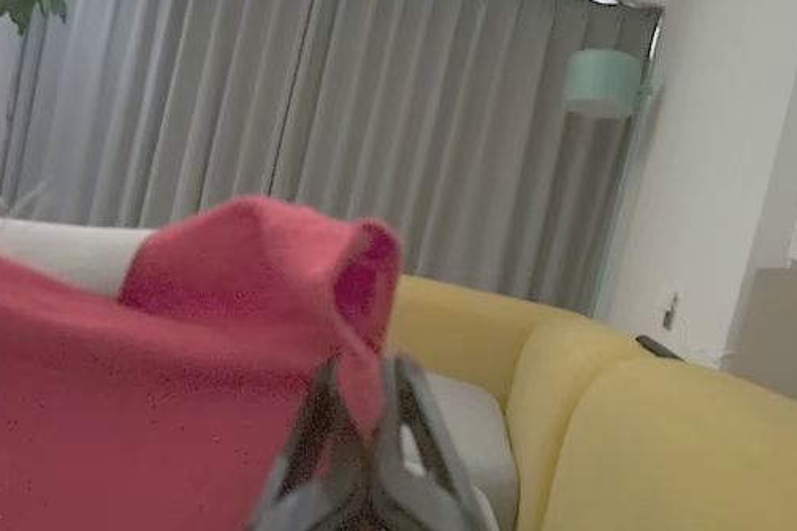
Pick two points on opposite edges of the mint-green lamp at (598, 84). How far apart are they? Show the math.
True size ≈ 28.9 cm
Edge pixels: (566, 84), (644, 84)
Size in the image = 644 - 566 = 78 px
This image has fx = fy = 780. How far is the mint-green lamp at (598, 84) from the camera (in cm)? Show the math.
Distance from the camera = focal length × true size / size in the image = 780 × 28.9 / 78 = 289.0 cm
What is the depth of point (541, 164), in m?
3.559
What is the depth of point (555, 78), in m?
3.539
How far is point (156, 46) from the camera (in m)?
3.785
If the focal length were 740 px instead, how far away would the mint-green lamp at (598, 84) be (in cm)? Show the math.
Distance from the camera = focal length × true size / size in the image = 740 × 28.9 / 78 = 274.2 cm
